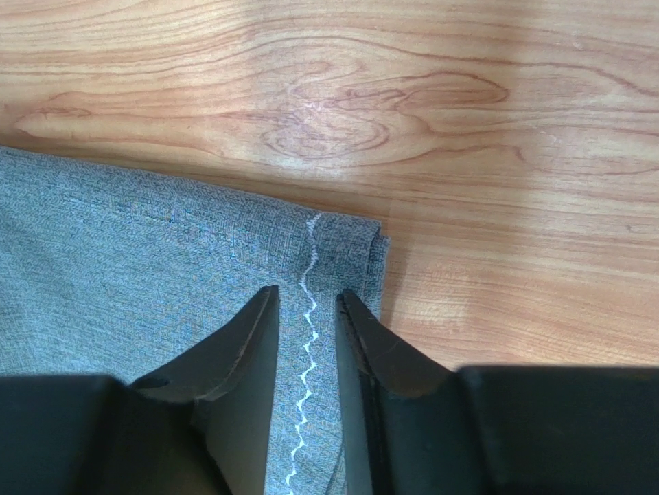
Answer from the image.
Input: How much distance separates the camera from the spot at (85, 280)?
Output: 0.222 meters
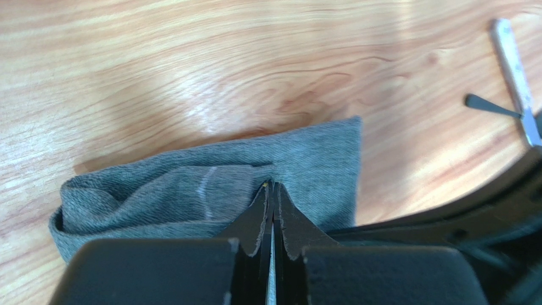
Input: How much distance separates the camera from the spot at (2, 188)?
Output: 0.104 meters
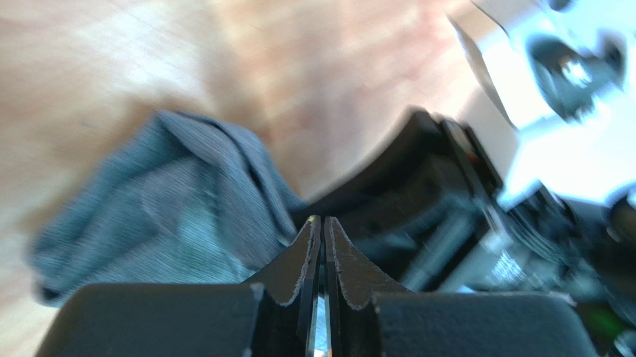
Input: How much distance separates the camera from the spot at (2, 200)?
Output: 0.120 meters
